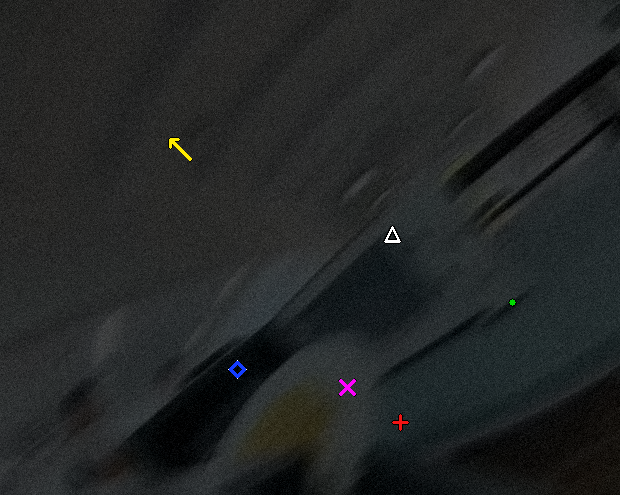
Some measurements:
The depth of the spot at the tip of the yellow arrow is 290.3 cm.
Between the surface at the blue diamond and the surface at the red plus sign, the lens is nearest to the surface at the red plus sign.
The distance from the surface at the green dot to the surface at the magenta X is 38.0 cm.
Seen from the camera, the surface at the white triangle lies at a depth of 40.8 cm.
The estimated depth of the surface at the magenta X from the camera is 12.1 cm.
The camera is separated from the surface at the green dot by 33.4 cm.
